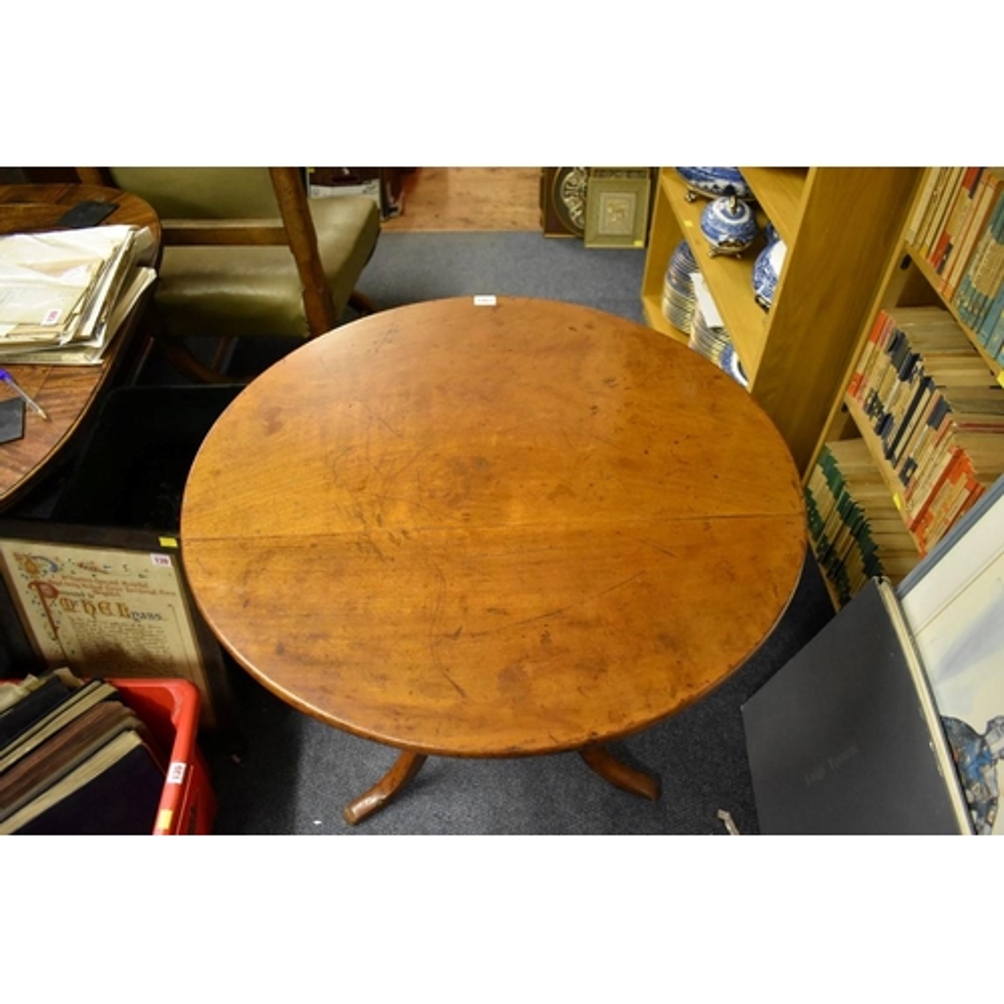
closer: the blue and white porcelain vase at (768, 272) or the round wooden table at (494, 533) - The round wooden table
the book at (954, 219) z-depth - 1.65 m
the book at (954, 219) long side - 0.19 m
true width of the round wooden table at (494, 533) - 0.84 m
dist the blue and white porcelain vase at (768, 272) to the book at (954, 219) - 0.49 m
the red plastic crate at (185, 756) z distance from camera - 1.64 m
